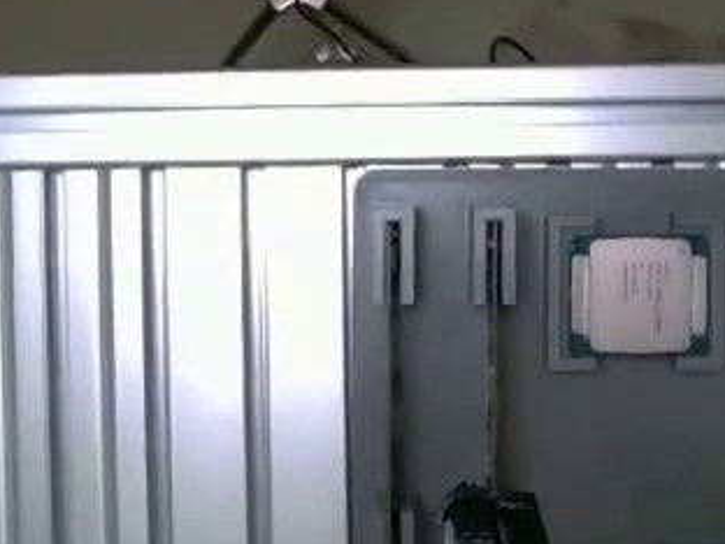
Which of the surface at (626, 259) and the surface at (52, 8) is the camera farther from?

surface at (52, 8)

From the camera, how far is the surface at (723, 52) in centimeters? Digits only.

114.8

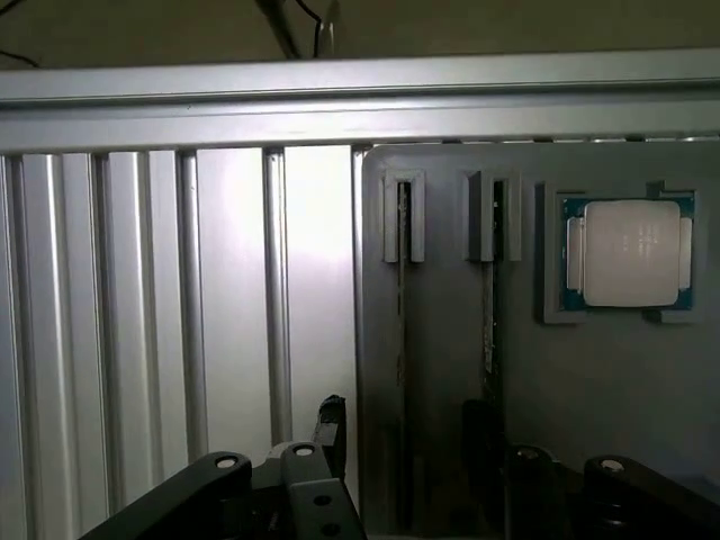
From the camera, how far is the surface at (192, 353) in centimeters? Digits only.

20.2

